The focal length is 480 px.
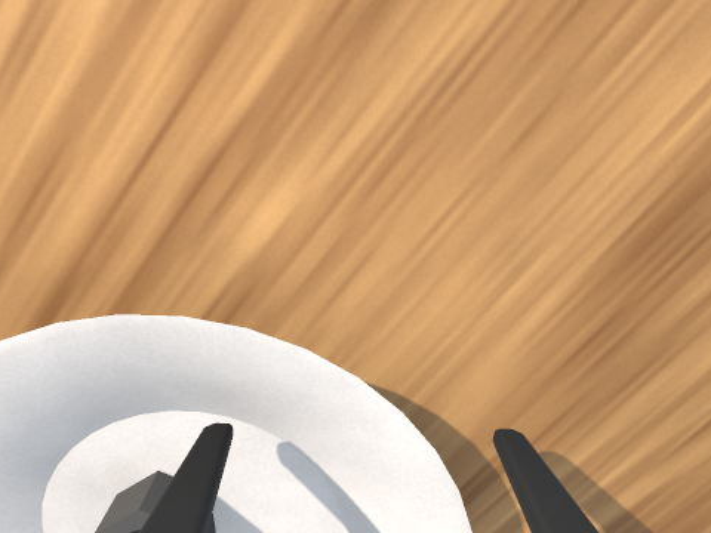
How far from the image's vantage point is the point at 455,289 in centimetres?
11.9

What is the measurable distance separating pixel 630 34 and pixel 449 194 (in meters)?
0.049

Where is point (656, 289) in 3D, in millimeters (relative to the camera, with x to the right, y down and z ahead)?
(75, 6, 121)

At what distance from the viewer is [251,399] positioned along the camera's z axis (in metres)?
0.115

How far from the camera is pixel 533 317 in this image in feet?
0.400

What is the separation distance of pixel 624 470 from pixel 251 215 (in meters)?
0.126

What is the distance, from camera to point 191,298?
0.386 feet

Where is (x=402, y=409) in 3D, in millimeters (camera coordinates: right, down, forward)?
(12, 39, 130)

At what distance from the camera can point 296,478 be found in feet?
0.429

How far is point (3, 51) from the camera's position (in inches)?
3.88

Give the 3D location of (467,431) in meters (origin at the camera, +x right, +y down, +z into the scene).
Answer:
(0.031, 0.045, 0.132)

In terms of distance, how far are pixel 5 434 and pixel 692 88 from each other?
0.586 ft

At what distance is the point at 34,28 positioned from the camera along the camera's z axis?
0.320 ft

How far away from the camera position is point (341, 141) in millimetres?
107

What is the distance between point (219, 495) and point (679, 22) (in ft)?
0.520

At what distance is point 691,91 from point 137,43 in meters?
0.119

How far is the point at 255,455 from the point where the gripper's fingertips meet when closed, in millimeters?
34

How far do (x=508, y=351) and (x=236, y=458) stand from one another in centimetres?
7.8

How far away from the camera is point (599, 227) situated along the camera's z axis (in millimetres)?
115
